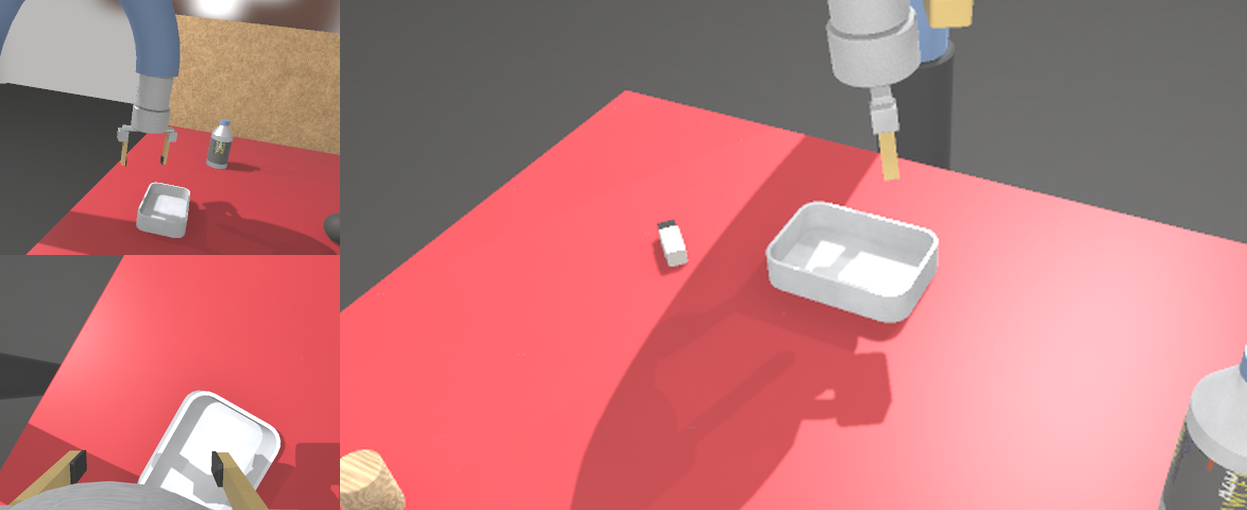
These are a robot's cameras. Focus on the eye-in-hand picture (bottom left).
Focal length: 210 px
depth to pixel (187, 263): 21 cm
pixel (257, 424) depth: 21 cm
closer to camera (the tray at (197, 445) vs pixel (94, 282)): The tray at (197, 445)
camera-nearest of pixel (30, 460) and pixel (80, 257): Pixel (30, 460)
